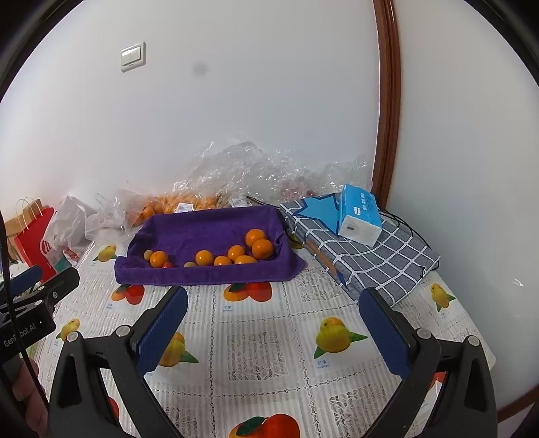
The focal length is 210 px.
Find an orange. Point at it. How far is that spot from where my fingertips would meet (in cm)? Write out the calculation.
Where the fingertips would meet: at (275, 286), depth ≈ 12.9 cm
Orange: at (262, 248), depth ≈ 38.9 cm
Ahead = object depth - fingertip depth = 38.9 - 12.9 = 26.0 cm
Right of the fingertips ≈ -2.2 cm
Down from the fingertips ≈ 0.0 cm
Straight-line distance = √(ahead² + right² + down²) = √(26.0² + (-2.2)² + 0.0²) = 26.1 cm
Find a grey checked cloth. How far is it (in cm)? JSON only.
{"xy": [391, 267], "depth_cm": 36.2}
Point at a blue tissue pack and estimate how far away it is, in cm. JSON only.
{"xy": [360, 224], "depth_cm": 39.7}
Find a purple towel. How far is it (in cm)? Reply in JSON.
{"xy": [180, 235], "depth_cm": 47.4}
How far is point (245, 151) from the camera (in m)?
0.58
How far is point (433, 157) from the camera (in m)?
0.43
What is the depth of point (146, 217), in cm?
52.4
